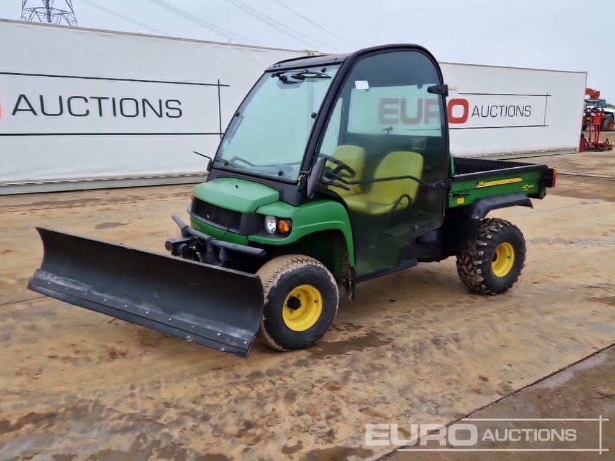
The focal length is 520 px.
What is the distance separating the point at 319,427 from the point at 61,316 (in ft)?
7.72

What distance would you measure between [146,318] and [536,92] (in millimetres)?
15169

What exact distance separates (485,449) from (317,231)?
5.06 ft

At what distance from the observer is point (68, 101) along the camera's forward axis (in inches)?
352

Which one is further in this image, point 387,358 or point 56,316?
point 56,316

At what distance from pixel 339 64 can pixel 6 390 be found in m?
2.81

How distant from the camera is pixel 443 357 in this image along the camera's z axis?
3.37 metres

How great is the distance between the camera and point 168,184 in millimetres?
10461

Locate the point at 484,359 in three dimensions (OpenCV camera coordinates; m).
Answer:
(1.13, 0.83, 3.34)

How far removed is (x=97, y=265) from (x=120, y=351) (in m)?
0.67

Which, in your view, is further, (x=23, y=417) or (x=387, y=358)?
(x=387, y=358)

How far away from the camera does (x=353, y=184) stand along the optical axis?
11.5 feet

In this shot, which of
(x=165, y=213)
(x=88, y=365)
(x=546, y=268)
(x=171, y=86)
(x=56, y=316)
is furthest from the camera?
(x=171, y=86)

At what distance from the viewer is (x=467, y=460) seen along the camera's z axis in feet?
8.02

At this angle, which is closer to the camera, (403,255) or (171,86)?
(403,255)

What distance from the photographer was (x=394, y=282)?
4.89 m

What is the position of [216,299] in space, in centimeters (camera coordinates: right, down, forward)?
(-55, 41, 313)

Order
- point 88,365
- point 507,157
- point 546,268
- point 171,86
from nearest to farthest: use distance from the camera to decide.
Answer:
point 88,365 → point 546,268 → point 171,86 → point 507,157

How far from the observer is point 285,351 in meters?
3.34

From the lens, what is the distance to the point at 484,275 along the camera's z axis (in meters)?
4.32

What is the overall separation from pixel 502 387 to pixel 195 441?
5.72 ft

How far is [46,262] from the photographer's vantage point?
3.93 meters

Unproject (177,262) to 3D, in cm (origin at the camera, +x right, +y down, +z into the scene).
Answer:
(-80, 19, 321)
